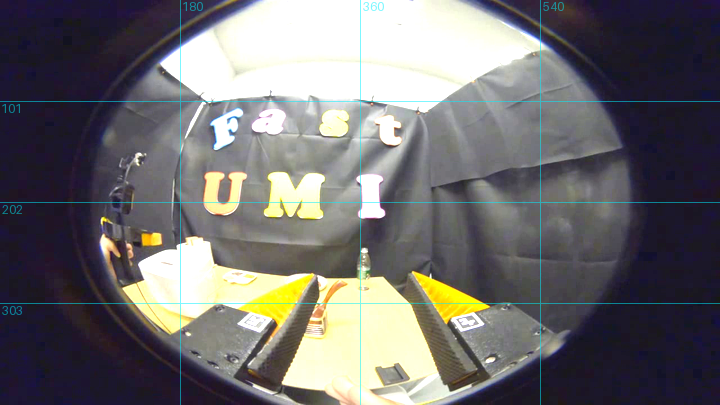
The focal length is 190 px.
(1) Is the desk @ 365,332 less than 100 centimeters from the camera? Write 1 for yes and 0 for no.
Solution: 1
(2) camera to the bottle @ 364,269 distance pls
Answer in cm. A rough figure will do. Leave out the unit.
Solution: 76
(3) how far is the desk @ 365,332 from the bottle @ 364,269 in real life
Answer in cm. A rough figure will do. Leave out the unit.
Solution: 37
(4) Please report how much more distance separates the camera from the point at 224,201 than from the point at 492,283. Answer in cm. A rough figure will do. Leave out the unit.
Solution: 24
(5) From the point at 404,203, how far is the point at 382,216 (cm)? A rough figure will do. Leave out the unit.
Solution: 18
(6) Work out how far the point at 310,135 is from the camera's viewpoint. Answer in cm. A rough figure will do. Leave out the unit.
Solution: 106
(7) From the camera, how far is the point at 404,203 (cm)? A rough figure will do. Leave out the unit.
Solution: 115
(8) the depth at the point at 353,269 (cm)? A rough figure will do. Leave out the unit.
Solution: 104
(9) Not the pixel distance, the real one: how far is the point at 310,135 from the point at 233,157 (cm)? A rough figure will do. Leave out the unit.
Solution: 55
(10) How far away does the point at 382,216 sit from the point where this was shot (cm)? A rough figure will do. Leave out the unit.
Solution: 111
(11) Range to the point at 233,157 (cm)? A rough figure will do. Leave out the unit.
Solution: 90
